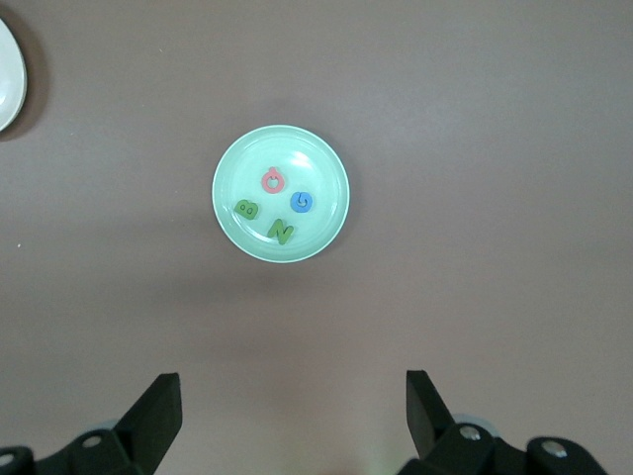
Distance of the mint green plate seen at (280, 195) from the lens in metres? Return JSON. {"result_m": 0.572}
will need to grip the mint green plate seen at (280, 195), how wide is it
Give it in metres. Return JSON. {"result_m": 0.199}
